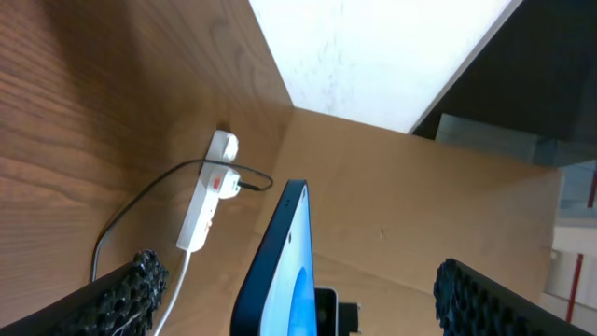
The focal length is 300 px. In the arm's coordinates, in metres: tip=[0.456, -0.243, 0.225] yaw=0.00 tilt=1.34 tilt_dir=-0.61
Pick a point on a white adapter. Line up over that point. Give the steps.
White adapter: at (216, 187)
Spot straight below the gripper: (283, 270)
Offset right in the picture ≈ 0.149 m (as if seen from straight overhead; perspective puts the point's pixel left of the landing spot)
Offset up in the picture ≈ -0.331 m (as if seen from straight overhead; perspective puts the point's pixel above the landing spot)
Picture right, in the arm's axes = (cos(yaw), sin(yaw)) = (cos(0.00), sin(0.00)) = (1.000, 0.000)
Picture up, in the arm's axes = (-sin(yaw), cos(yaw)) = (0.000, 1.000)
Move = offset right × picture right + offset up × picture up = 0.149 × (1.000, 0.000) + (-0.331) × (0.000, 1.000) = (0.149, -0.331) m
Goal = tip + move = (0.456, -0.243) + (0.149, -0.331) = (0.605, -0.574) m
Length of the move = √(0.149² + (-0.331)²) = 0.363 m
Lined up to begin with (within 0.02 m)? 0.363 ≥ 0.02, so no
